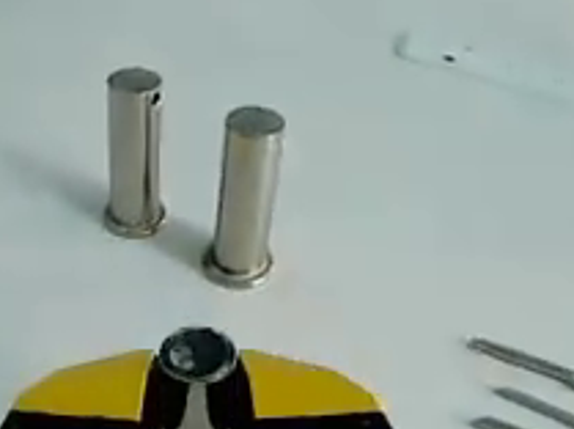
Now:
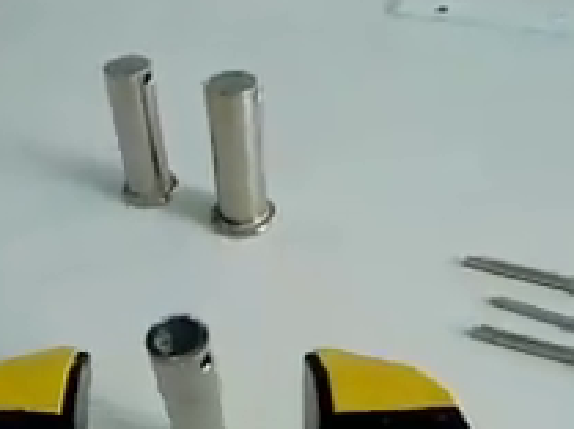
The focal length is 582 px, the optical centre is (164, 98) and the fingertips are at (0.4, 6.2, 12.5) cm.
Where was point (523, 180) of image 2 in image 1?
[528, 258]
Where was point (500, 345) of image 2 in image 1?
out of view
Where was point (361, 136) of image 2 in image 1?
[365, 187]
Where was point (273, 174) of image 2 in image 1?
[271, 219]
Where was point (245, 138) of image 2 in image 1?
[260, 184]
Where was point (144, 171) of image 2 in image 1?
[133, 198]
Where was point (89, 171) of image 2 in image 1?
[72, 187]
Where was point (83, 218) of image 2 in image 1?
[64, 241]
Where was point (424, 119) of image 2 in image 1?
[431, 177]
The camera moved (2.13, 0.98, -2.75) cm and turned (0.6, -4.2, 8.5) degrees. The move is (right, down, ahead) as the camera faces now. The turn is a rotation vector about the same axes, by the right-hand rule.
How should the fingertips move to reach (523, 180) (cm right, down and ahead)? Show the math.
Same point in image 1: (528, 258)
Lens distortion: too large to triangulate
Estimated depth ≈ 22.7 cm
Right of the camera ≈ 16.3 cm
Down from the camera ≈ 3.7 cm
From the fingertips = (right, down, depth) - fingertips = (16.3, 3.7, 22.7) - (0.4, 6.2, 12.5) = (15.9, -2.5, 10.2) cm
Between the fingers? no
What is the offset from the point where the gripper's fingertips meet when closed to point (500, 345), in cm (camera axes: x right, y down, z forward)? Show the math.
Same point in image 1: out of view, so can't triangulate
Estimated depth ≈ 15.7 cm
Right of the camera ≈ 11.1 cm
Down from the camera ≈ 8.2 cm
From the fingertips = (right, down, depth) - fingertips = (11.1, 8.2, 15.7) - (0.4, 6.2, 12.5) = (10.7, 2.0, 3.2) cm
Between the fingers? no
